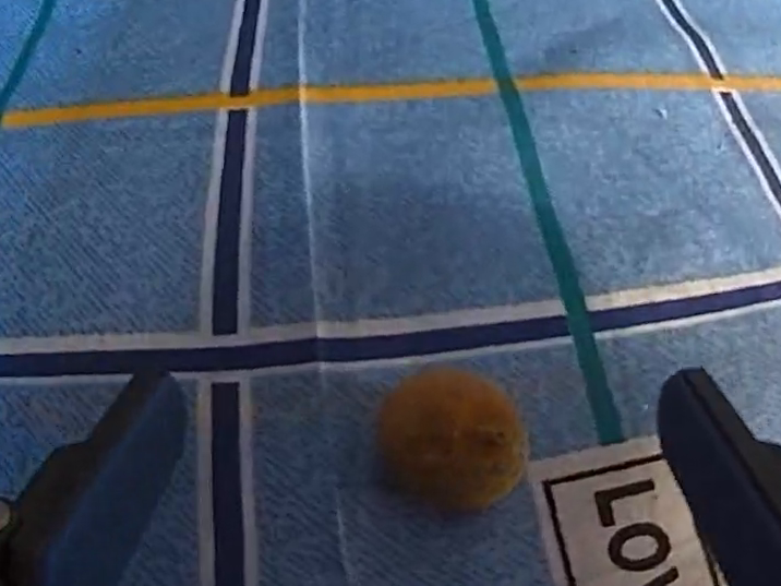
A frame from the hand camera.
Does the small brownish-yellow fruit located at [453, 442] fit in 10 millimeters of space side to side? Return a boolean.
False

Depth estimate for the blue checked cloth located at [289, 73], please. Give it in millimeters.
Around 191 millimeters

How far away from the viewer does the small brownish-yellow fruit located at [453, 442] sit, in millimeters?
Around 107 millimeters

